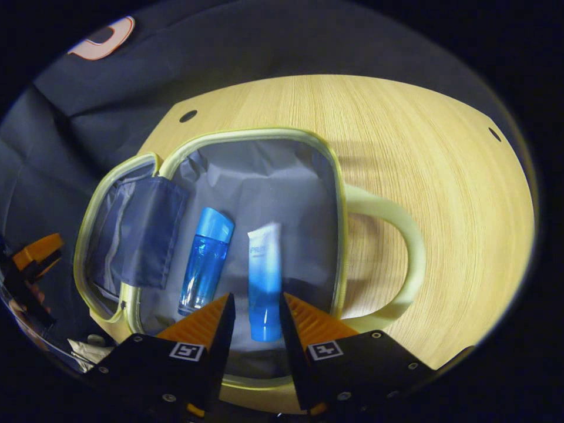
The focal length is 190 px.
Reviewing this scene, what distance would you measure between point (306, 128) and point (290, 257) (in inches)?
8.50

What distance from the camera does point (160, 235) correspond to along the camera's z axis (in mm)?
178

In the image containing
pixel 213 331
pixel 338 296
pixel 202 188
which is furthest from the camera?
pixel 202 188

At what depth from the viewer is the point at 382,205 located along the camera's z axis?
0.460 ft

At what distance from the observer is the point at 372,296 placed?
0.16m

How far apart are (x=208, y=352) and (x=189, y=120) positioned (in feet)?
1.53

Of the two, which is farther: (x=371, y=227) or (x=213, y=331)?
(x=371, y=227)

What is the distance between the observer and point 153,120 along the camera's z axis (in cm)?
41.8

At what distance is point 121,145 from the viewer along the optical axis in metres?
0.42

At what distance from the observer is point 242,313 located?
0.531 feet

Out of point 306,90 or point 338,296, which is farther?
point 306,90

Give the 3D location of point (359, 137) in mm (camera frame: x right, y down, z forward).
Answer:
(118, -123, 243)

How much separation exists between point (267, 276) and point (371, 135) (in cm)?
25.9

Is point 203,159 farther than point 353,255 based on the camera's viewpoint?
Yes

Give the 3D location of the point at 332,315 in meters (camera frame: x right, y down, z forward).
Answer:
(0.038, 0.079, 0.107)

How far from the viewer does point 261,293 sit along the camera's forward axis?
14.4 centimetres

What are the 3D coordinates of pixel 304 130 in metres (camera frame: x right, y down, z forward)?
(0.024, -0.090, 0.169)

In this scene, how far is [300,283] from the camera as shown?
0.17m

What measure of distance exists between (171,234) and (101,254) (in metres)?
0.20

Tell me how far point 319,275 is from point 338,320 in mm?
74

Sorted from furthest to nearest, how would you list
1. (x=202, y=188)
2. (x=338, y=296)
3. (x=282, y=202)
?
(x=202, y=188)
(x=282, y=202)
(x=338, y=296)

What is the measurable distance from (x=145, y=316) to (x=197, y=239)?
126 mm

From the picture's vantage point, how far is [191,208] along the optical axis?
222 millimetres
